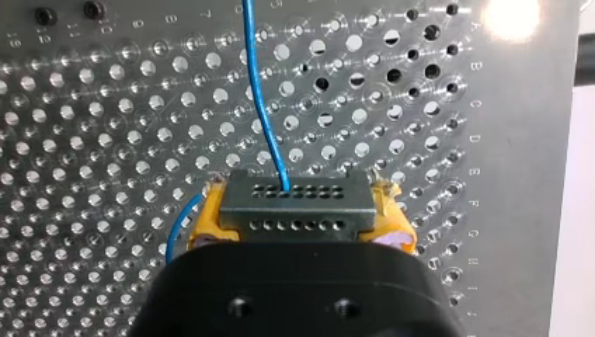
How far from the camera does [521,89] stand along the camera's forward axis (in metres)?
0.245

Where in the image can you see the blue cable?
[261,106]

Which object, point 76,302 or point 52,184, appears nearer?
point 52,184

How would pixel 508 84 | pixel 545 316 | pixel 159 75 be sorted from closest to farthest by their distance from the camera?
pixel 508 84 → pixel 159 75 → pixel 545 316

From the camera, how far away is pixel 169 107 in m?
0.275

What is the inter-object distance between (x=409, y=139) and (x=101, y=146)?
20.6 centimetres

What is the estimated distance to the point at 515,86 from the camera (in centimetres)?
24.5

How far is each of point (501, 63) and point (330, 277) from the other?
21.2cm

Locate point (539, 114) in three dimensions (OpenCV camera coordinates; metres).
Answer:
(0.141, -0.039, 0.248)

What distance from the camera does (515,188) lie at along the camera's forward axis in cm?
26.6

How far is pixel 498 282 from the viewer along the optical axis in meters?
0.290

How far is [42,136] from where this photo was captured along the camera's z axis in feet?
0.963

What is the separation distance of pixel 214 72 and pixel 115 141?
86mm

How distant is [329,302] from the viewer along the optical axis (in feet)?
0.246

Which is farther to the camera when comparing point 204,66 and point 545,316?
point 545,316

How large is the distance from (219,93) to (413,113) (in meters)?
0.121

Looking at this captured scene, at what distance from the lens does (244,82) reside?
0.864ft

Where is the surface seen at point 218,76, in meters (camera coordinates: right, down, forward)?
(-0.051, -0.065, 0.264)

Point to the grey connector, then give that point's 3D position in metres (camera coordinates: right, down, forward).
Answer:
[295, 200], at (-0.001, 0.006, 0.119)
